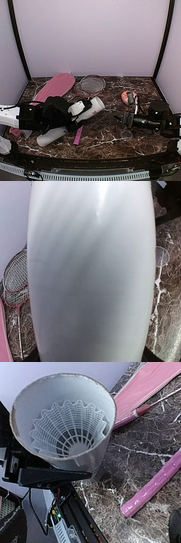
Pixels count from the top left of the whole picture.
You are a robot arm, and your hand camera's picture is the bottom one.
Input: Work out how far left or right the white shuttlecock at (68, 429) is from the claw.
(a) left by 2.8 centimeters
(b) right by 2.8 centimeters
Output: (a) left by 2.8 centimeters
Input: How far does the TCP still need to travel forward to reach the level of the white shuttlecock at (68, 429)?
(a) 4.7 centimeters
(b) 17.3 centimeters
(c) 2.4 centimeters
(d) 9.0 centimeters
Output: (d) 9.0 centimeters
